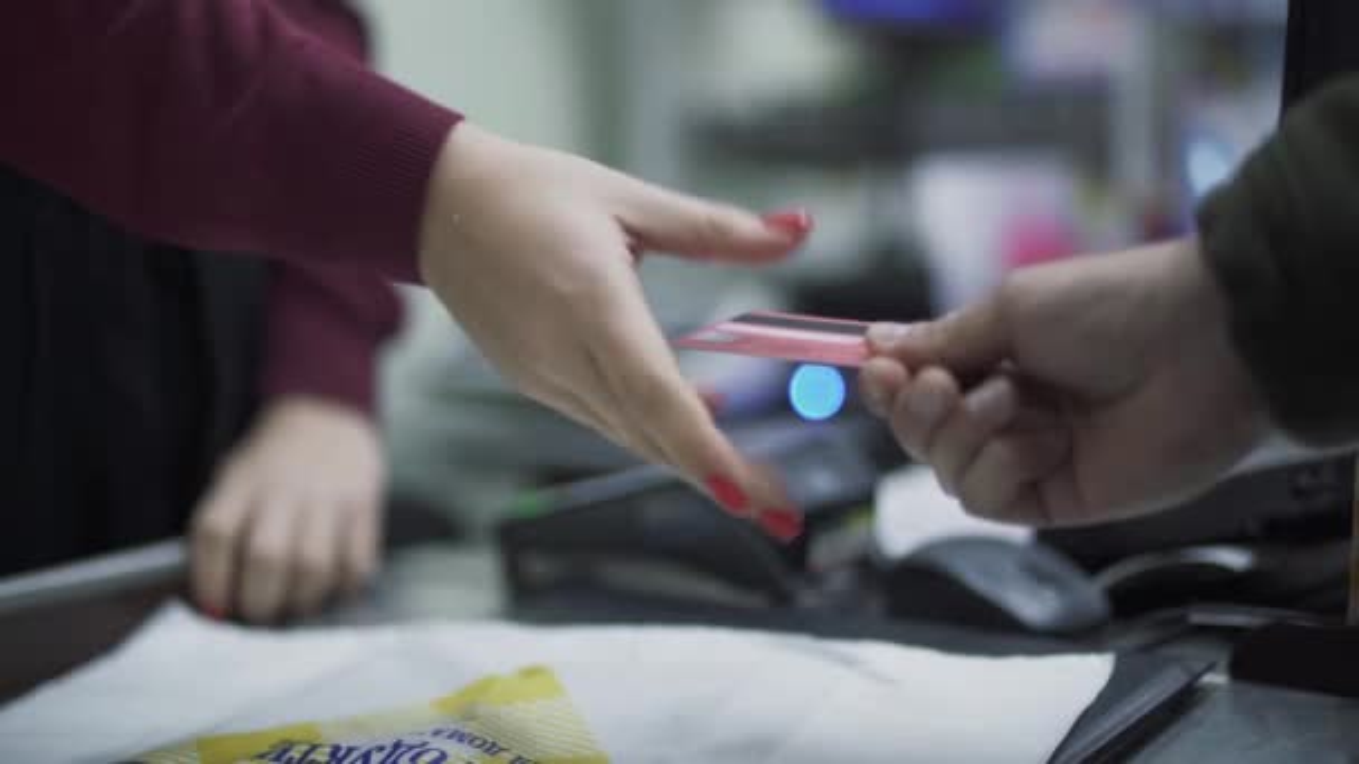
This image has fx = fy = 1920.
A string stretched from the pink credit card @ [785, 338] to the computer mouse @ [995, 586] would measure 220 millimeters.
Measured from the camera, the closer of the pink credit card @ [785, 338] and the computer mouse @ [995, 586] is the pink credit card.
The point at [103, 396] is at a depth of 1062 millimeters.
Between the point at [1333, 246] and the point at [512, 222], the one closer to the camera is the point at [1333, 246].
